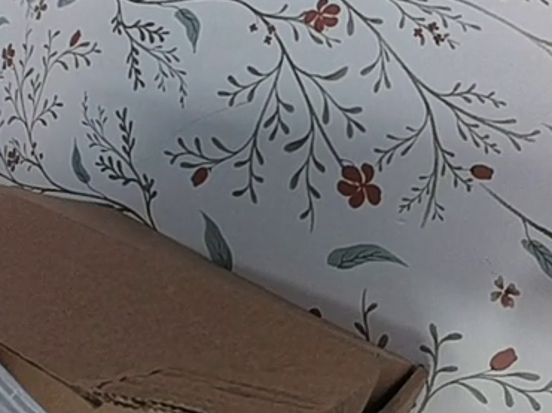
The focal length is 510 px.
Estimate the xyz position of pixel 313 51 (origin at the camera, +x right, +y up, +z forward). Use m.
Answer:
(0.015, 0.065, 0.206)

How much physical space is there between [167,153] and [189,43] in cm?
5.5

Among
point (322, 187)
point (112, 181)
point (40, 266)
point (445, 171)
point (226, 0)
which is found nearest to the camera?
point (40, 266)

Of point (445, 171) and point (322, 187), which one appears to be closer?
point (445, 171)

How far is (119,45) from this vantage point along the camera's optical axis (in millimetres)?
262

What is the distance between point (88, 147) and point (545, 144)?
9.12 inches

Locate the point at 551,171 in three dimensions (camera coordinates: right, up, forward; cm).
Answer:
(9.7, 1.3, 16.1)

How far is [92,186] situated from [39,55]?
0.108 metres

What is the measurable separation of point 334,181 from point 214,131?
64mm

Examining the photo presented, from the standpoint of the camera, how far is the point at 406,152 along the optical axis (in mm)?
187

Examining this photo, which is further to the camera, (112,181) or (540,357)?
(112,181)

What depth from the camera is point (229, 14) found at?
0.226 metres

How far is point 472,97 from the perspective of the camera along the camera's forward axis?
17.4 centimetres

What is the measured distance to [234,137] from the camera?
0.739 feet

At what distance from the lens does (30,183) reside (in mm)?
305

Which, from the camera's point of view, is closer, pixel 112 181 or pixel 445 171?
pixel 445 171

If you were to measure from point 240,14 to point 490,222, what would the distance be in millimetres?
143

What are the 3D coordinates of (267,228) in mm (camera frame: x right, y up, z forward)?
(-4, -9, 218)

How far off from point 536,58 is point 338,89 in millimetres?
79

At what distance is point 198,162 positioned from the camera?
0.772 ft

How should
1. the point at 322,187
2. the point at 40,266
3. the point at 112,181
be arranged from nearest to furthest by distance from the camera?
the point at 40,266
the point at 322,187
the point at 112,181

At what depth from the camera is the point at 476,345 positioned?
174mm

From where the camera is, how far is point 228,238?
0.228 m
